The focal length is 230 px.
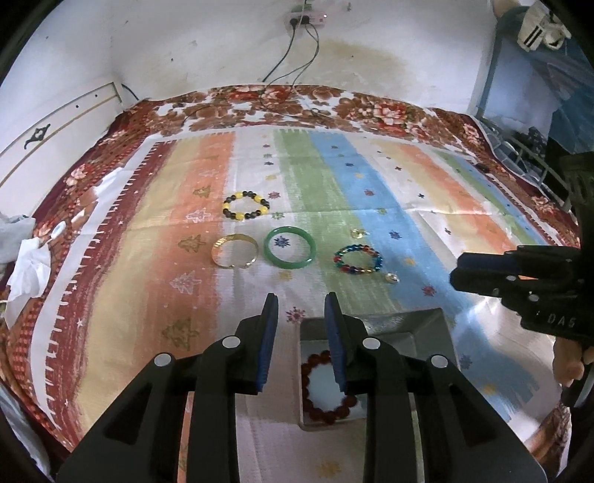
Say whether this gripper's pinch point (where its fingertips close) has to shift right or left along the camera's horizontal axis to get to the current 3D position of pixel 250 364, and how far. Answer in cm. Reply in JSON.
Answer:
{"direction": "left", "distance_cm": 1.7}

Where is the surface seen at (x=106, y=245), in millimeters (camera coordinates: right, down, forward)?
(-330, 1, 282)

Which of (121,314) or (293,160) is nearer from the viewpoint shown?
(121,314)

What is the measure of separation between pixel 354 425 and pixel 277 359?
10.8cm

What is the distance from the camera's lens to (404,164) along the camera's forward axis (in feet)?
1.917

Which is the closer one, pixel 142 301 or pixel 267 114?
pixel 142 301

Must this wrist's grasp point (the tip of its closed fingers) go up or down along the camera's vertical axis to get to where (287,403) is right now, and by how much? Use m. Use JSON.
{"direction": "down", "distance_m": 0.117}

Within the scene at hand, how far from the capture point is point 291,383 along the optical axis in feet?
0.643

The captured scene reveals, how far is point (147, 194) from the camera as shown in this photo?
0.388m

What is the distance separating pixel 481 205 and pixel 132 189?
90.1 cm

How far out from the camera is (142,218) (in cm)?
33.6

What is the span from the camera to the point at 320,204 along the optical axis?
0.403 meters

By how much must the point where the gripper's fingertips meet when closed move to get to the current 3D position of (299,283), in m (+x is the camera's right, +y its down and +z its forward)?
(-0.002, 0.014, 0.154)

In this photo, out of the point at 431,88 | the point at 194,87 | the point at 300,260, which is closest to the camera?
the point at 300,260

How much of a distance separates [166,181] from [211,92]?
723mm

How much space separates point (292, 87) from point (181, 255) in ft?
3.211

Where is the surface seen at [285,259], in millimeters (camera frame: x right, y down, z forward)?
(-21, 20, 309)

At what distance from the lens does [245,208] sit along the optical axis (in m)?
0.374

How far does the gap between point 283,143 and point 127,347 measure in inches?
22.50

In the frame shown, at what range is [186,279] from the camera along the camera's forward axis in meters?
0.263

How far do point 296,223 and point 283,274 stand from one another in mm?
101

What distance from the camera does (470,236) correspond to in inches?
15.53

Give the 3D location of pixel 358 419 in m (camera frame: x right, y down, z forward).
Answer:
(0.057, 0.173, 0.172)

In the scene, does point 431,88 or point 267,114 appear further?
point 431,88

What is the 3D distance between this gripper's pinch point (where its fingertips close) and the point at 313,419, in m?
0.139

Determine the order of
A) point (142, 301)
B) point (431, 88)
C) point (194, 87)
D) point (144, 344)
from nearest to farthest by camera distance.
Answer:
1. point (144, 344)
2. point (142, 301)
3. point (194, 87)
4. point (431, 88)

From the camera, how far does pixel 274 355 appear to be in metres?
0.216
